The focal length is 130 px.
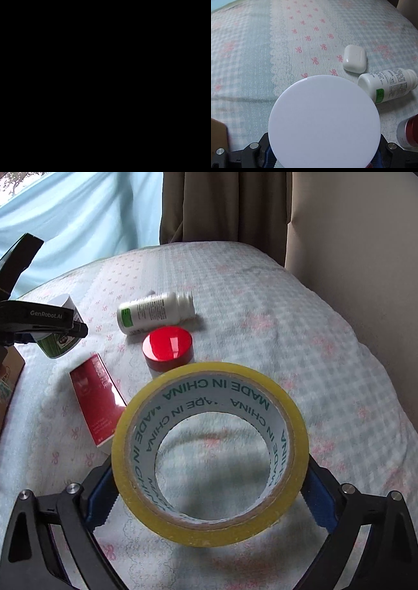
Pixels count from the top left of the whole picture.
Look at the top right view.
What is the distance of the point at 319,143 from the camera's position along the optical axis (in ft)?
0.219

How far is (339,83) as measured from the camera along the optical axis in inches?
3.26

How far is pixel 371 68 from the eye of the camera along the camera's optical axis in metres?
0.219

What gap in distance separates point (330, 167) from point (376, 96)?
0.414 feet

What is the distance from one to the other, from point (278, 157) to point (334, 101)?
4.9 centimetres

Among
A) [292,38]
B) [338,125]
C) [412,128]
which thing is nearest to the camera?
[338,125]

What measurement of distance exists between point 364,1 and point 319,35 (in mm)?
278

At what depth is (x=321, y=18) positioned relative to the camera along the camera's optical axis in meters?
0.288

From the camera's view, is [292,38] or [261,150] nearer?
[261,150]

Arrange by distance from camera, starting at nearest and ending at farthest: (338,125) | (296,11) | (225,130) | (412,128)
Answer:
(338,125) < (412,128) < (225,130) < (296,11)

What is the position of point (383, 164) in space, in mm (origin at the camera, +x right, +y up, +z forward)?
(42, -50, 58)

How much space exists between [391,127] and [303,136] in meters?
0.169

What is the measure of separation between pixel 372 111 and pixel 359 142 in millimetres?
22

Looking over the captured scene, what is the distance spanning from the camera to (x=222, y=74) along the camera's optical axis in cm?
20.6

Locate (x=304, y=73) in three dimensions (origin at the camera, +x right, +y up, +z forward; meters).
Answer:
(-0.016, 0.018, 0.210)

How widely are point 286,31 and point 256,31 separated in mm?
79

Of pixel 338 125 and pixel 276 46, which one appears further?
pixel 276 46

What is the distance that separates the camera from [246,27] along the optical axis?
27.3cm

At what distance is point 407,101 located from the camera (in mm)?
186

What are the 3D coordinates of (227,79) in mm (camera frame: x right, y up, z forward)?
(-168, 11, 201)

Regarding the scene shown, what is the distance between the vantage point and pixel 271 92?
0.192m

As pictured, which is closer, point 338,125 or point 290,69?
point 338,125

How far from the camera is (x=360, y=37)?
25.7cm
